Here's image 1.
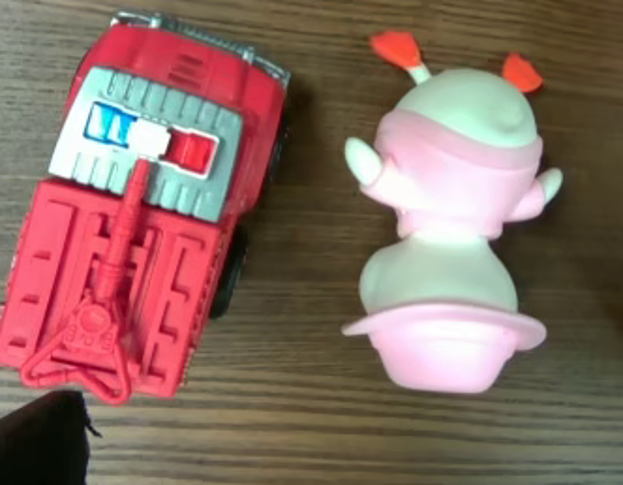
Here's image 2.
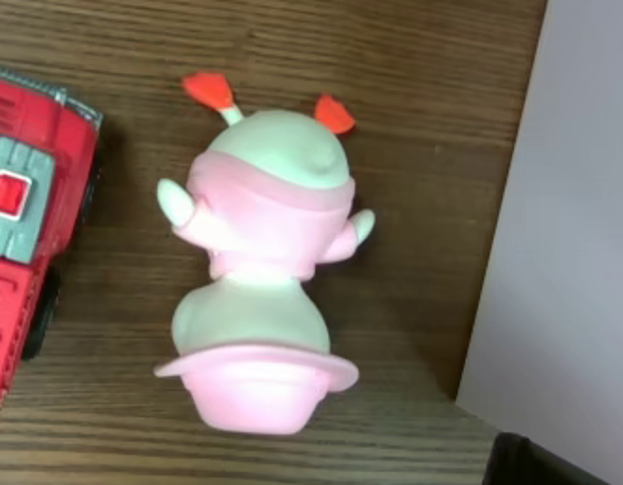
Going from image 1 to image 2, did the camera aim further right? yes
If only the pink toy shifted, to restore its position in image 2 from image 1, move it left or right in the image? left
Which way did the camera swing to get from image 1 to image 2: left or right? right
